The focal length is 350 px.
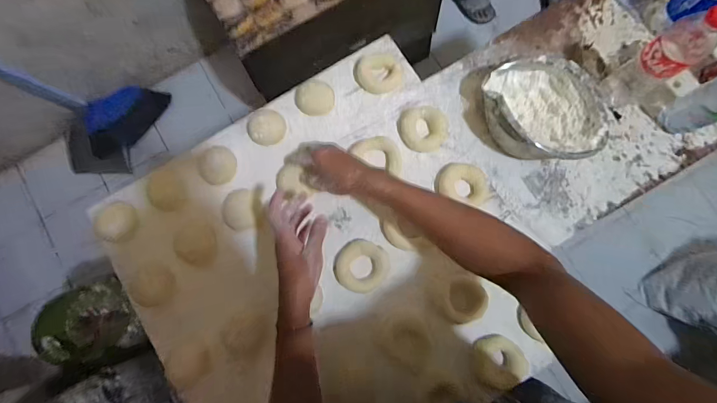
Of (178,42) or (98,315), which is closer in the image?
(98,315)

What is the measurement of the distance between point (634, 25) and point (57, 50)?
5.580 ft

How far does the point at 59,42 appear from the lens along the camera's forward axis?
48.35 inches

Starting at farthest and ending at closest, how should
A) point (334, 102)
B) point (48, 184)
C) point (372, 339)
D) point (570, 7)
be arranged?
point (48, 184)
point (570, 7)
point (334, 102)
point (372, 339)

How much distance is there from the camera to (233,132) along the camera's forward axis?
56.9 cm

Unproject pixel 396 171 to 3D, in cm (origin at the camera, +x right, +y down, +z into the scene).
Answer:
(6.1, -4.7, 55.2)

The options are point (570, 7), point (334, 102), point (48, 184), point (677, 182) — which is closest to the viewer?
point (334, 102)

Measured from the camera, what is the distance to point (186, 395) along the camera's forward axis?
506 mm

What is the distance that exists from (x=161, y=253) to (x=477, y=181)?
496 mm

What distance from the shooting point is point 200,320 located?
1.705 feet

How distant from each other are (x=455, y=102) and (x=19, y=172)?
1794mm

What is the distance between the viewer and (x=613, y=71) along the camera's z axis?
65.4 centimetres

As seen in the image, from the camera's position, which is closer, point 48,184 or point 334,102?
point 334,102

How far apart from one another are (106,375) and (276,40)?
0.92 metres

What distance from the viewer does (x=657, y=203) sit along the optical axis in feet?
4.38

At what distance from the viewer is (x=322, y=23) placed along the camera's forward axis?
3.343ft

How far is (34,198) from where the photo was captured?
1497 mm

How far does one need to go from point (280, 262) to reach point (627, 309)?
1.55 m

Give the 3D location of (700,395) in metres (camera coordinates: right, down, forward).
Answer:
(0.232, 0.132, 0.234)

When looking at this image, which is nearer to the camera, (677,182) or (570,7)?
(570,7)

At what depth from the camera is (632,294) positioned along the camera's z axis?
1350mm

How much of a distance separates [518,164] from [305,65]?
709 mm

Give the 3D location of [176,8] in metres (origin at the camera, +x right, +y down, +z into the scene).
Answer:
(-0.648, -0.689, 1.260)
